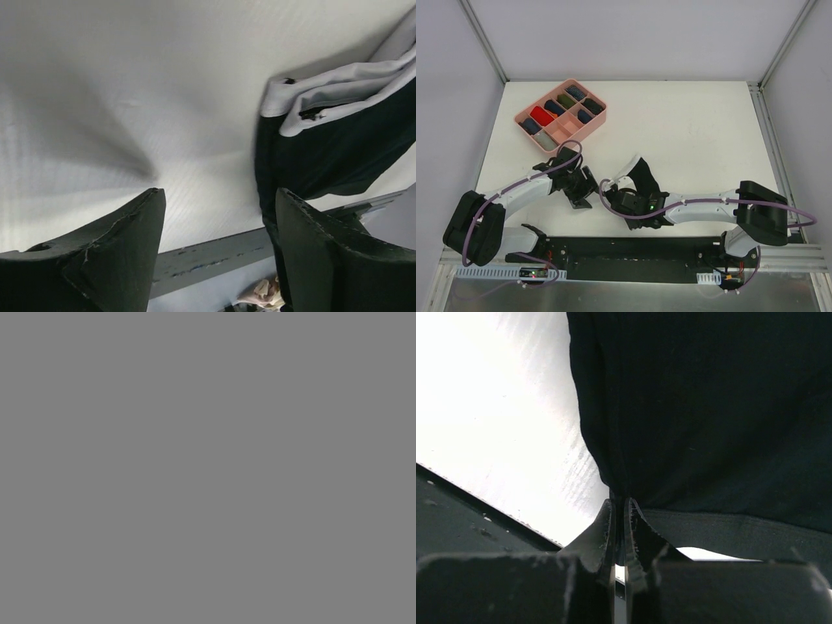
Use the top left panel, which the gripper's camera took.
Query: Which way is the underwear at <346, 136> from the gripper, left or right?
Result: Right, no doubt.
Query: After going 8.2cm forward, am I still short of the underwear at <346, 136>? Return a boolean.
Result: False
